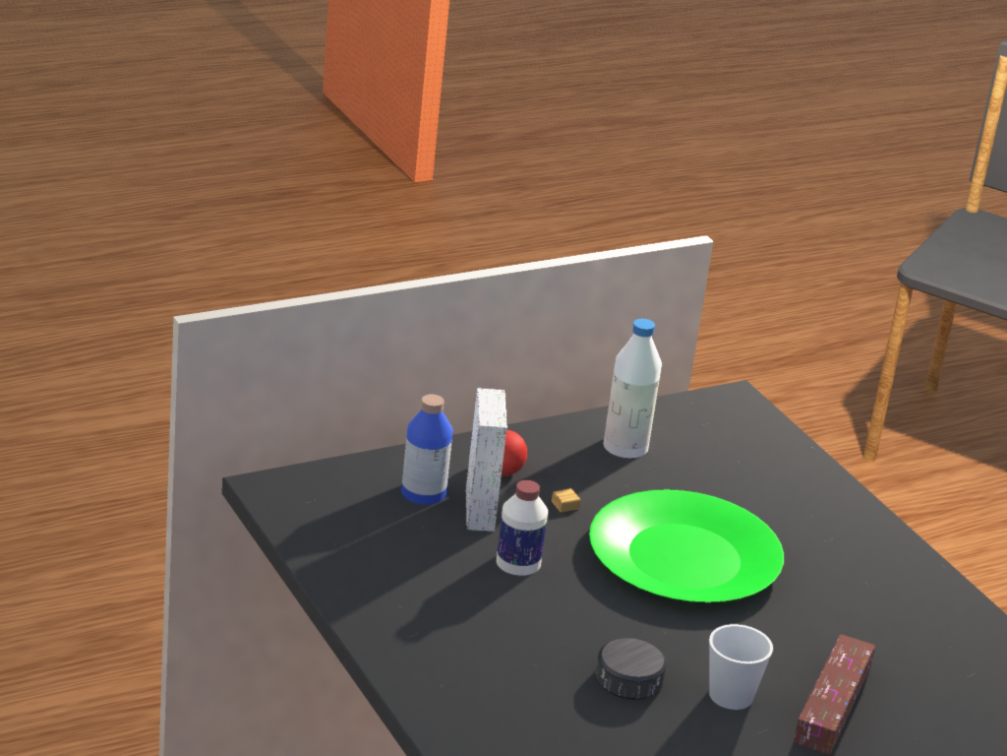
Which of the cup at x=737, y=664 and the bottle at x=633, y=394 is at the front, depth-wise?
Pretty sure it's the cup.
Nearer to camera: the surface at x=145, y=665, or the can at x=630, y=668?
Should be the can at x=630, y=668.
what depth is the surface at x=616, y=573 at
9.8 ft.
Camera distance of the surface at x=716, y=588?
Roughly 9.8 ft.
